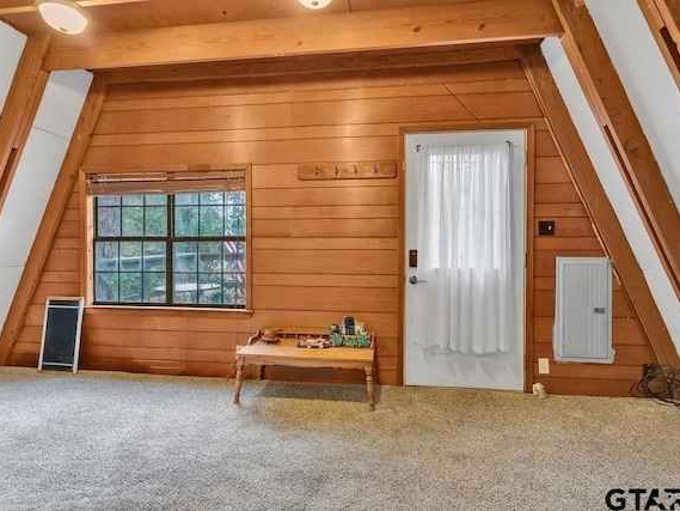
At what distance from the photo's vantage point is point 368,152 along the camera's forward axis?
9.66 feet

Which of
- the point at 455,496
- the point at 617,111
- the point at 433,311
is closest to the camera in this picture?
the point at 455,496

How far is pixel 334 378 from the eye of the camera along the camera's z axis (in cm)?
297

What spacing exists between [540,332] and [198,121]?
9.83 feet

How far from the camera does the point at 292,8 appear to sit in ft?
7.76

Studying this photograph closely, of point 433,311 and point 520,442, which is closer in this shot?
point 520,442

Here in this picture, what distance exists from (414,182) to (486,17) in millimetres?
1079

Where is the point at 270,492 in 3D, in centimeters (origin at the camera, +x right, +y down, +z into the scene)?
(-30, 101, 170)

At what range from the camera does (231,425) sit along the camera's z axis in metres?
2.31

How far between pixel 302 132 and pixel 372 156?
557mm

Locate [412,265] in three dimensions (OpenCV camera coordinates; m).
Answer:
(0.53, 0.07, 2.89)

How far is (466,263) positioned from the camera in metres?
2.77

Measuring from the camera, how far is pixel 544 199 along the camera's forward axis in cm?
277

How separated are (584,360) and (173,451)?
2.66 meters

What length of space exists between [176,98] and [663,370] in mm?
4021

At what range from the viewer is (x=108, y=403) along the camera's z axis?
8.58ft

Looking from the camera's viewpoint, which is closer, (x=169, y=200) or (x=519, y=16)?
(x=519, y=16)

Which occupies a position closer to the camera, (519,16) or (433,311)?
(519,16)

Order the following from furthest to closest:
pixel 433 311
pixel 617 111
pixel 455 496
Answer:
1. pixel 433 311
2. pixel 617 111
3. pixel 455 496

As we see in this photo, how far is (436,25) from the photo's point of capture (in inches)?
90.6

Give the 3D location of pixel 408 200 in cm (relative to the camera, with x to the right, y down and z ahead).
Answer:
(50, -40, 290)

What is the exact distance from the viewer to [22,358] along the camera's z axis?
11.0ft

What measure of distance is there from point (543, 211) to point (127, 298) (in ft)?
10.9
